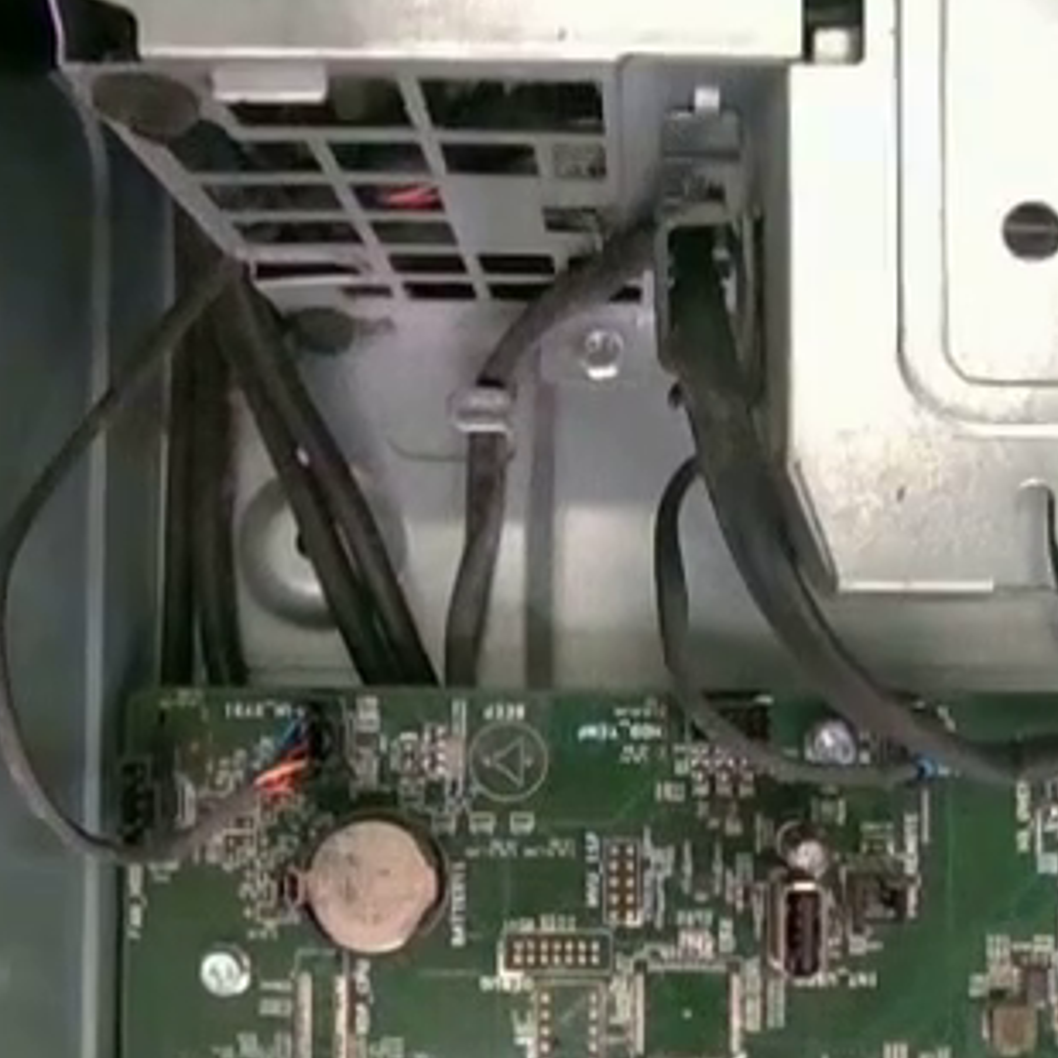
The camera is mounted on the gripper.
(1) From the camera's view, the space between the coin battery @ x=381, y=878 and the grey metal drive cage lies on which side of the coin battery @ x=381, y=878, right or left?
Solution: right
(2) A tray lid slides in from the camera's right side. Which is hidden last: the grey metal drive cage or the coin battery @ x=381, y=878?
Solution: the coin battery
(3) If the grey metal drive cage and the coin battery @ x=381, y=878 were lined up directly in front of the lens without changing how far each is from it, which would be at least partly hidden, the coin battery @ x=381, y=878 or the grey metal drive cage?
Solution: the coin battery
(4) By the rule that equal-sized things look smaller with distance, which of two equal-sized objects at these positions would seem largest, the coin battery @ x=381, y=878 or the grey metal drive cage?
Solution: the grey metal drive cage
